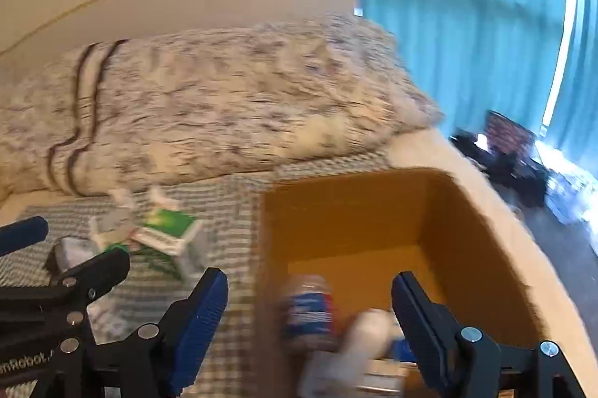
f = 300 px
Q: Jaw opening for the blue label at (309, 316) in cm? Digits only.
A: 4.8
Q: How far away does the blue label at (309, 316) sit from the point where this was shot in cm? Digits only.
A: 29.8
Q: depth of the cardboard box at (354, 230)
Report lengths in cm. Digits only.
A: 39.5
